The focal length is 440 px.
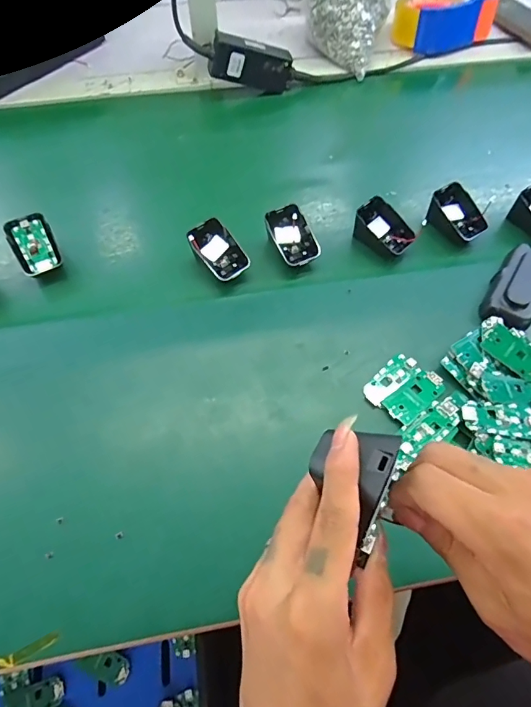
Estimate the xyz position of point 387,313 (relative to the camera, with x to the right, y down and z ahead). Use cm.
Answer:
(12.8, -4.3, 46.7)

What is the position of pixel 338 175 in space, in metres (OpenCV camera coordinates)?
(0.126, -0.310, 0.769)

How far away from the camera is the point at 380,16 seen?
2.249 ft

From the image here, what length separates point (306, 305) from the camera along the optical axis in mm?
473

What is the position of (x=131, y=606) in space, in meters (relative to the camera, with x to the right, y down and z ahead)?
(-0.106, 0.200, 0.349)

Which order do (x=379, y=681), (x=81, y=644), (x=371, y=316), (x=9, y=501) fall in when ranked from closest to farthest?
1. (x=379, y=681)
2. (x=81, y=644)
3. (x=9, y=501)
4. (x=371, y=316)

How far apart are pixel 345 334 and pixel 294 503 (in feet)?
0.835

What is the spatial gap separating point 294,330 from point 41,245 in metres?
0.295

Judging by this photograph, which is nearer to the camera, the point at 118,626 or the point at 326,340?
the point at 118,626

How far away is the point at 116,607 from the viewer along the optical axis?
34.8 cm

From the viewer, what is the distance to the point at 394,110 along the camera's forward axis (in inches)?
30.42

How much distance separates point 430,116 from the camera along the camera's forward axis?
784 mm

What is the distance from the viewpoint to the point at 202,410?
41.5 cm

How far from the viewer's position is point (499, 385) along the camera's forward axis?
41.5 centimetres

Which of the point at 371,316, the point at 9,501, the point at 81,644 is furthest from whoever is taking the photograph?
the point at 371,316

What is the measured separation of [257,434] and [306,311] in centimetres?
14.5

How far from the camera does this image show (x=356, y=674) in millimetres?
190

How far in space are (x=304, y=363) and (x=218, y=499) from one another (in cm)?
15.2

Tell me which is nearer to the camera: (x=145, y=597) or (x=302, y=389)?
(x=145, y=597)

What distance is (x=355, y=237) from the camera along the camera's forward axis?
529 mm

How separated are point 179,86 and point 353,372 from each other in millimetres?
541

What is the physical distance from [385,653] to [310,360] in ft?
0.895

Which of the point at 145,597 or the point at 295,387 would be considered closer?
the point at 145,597
